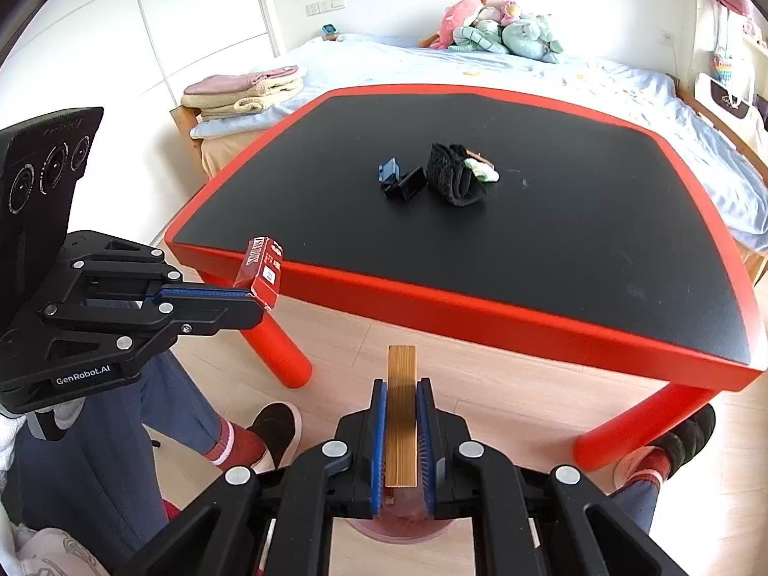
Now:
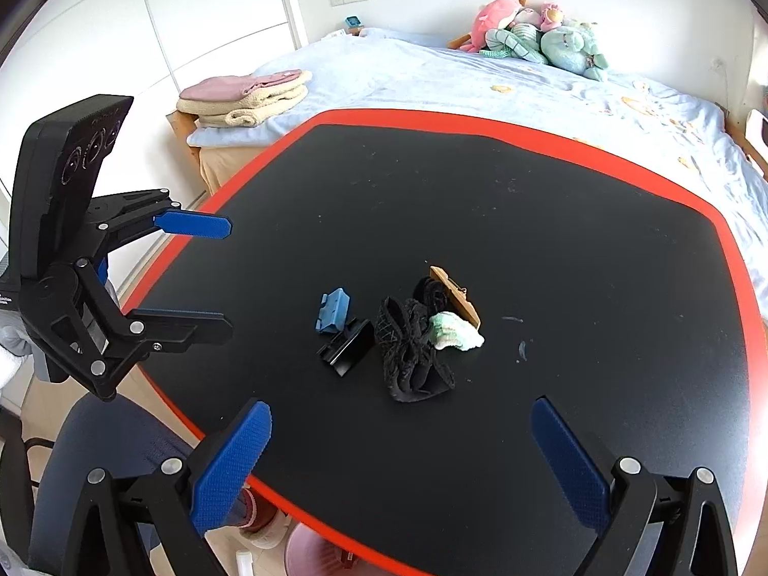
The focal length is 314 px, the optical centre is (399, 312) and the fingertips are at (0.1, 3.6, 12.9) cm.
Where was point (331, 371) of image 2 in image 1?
[398, 199]
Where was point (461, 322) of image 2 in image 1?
[482, 164]
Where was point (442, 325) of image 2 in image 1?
[471, 163]
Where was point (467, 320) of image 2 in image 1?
[485, 163]
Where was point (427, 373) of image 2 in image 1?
[469, 183]
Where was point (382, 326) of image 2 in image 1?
[435, 156]
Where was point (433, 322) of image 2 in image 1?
[464, 162]
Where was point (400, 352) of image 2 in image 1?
[449, 171]
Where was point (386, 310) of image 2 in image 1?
[437, 147]
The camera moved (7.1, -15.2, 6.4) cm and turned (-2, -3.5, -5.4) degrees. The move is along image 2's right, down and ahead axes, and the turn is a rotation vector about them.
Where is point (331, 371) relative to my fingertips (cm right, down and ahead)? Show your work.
In image 1: (398, 199)
Lens distortion: small
Without the rotation = (398, 199) rotated by (2, 3.5, 5.4) degrees = (429, 187)
Disparity in y = 187 - 371 = -184 px
Pixels from centre = 187 - 312 = -125 px
Depth = (focal length * move down - pixels from centre * move ahead) / disparity = (314 * (-15.2) - (-125) * 6.4) / (-184) = (-4772.8 - (-800)) / (-184) = -3972.8 / (-184) = 21.6 cm
Right of the camera ~ -4.8 cm
Down from the camera ~ 4.2 cm
From the fingertips = (right, down, depth) - fingertips = (-4.8, 4.2, 21.6) - (0.1, 3.6, 12.9) = (-4.9, 0.6, 8.7) cm
If I closed now, would that point be between the fingertips? no
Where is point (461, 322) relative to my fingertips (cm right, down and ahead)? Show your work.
In image 1: (482, 164)
Lens distortion: too large to triangulate
Depth ~ 20.1 cm
Right of the camera = (x - centre x) * depth / focal length = (461 - 399) * 20.1 / 314 = 4.0 cm
Down from the camera = (y - centre y) * depth / focal length = (322 - 312) * 20.1 / 314 = 0.6 cm
From the fingertips = (right, down, depth) - fingertips = (4.0, 0.6, 20.1) - (0.1, 3.6, 12.9) = (3.9, -3.0, 7.2) cm
If I closed now, would that point be between the fingertips? no
